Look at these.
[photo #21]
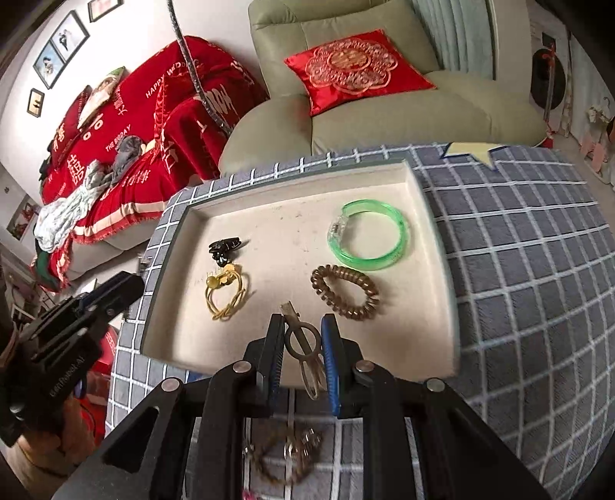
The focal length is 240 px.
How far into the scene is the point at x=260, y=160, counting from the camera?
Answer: 0.498 m.
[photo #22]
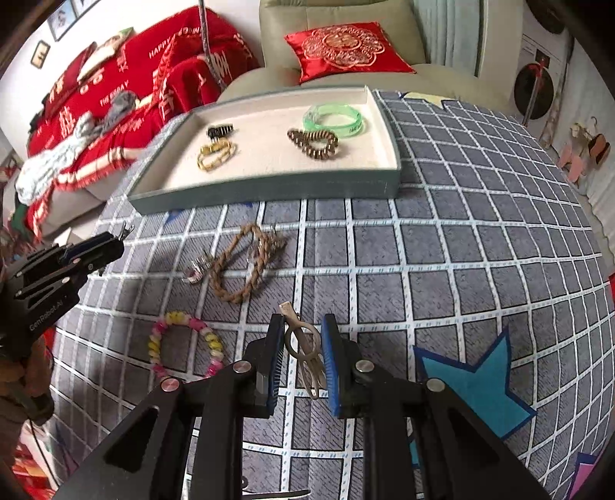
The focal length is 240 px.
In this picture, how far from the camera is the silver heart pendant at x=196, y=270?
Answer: 0.188 m.
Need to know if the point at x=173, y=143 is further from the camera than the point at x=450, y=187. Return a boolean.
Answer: True
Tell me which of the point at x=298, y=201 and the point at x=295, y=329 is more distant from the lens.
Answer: The point at x=298, y=201.
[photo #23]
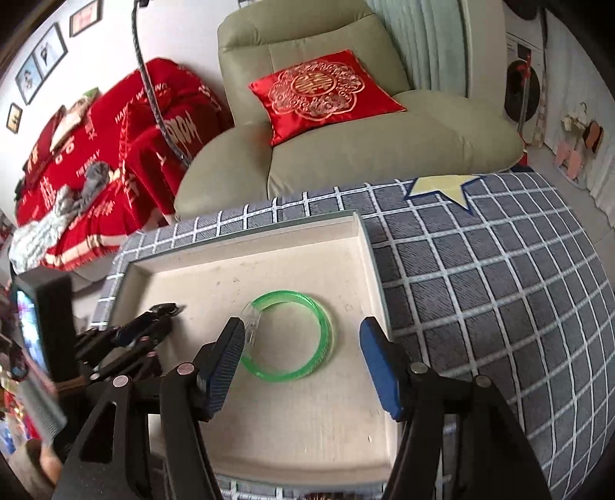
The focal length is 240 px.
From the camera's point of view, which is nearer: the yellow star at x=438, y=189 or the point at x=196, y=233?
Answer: The yellow star at x=438, y=189.
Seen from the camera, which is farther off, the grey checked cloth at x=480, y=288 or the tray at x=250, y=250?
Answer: The tray.
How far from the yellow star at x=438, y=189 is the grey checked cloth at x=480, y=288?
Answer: 0.135 m.
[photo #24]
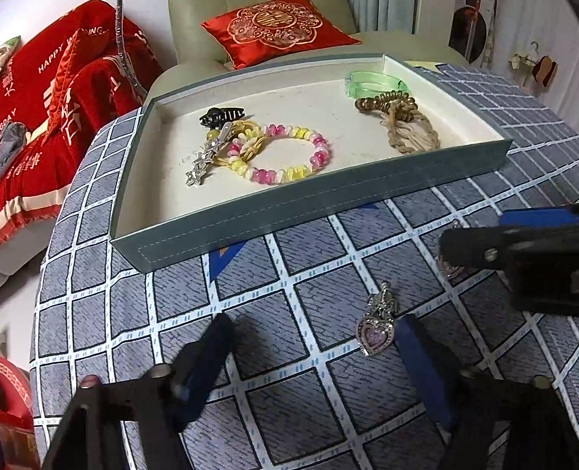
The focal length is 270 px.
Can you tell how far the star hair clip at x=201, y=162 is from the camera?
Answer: 0.188 m.
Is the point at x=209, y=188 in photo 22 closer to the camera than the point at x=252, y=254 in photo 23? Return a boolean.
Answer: True
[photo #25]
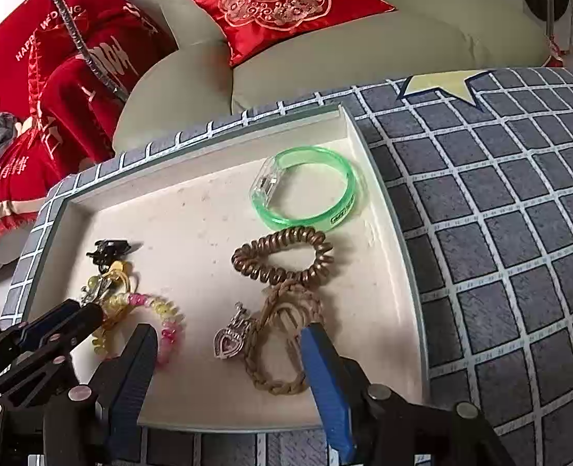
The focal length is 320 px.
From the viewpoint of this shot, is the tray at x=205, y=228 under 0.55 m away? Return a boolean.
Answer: True
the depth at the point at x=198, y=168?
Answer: 0.266 m.
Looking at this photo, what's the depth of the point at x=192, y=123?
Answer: 0.488 m.
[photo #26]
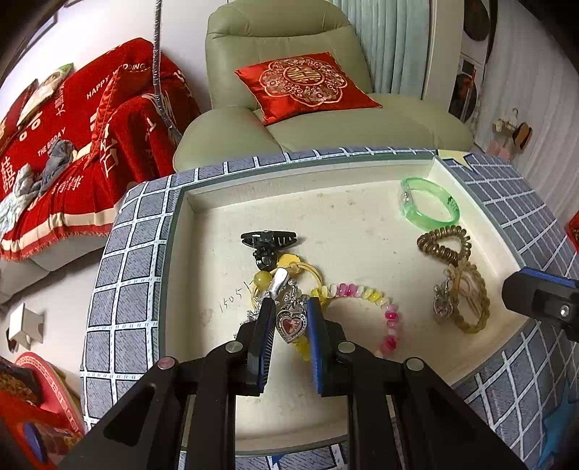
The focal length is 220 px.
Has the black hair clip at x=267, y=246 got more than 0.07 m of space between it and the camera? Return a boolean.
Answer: True
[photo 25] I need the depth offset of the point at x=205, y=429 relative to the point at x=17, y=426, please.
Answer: 0.074 m.
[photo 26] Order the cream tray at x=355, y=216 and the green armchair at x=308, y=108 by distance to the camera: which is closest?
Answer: The cream tray.
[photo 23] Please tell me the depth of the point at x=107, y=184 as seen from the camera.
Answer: 0.928 m.
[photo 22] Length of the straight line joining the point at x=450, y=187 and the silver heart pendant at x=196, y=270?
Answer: 0.252 m.
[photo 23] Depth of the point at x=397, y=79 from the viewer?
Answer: 0.708 m.
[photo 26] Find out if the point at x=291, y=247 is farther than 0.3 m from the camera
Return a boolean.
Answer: False
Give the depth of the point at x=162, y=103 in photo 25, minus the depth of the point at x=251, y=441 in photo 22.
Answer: 0.417 m.
